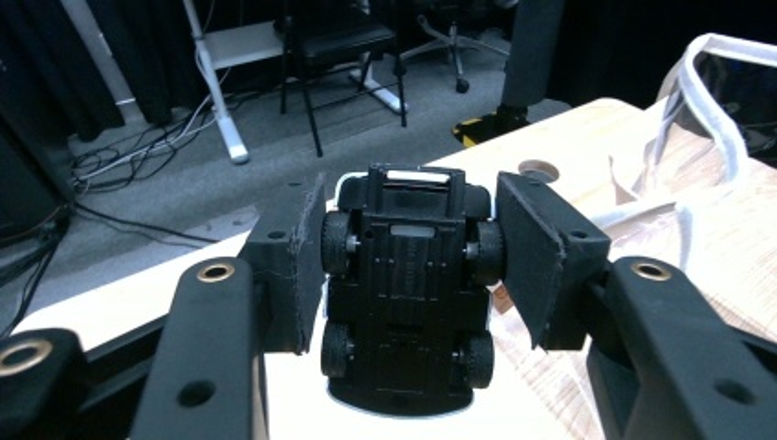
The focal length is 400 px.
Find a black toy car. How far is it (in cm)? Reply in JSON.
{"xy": [411, 239], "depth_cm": 10.1}
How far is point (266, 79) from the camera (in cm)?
207.1
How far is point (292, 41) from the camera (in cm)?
151.8
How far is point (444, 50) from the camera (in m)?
2.45
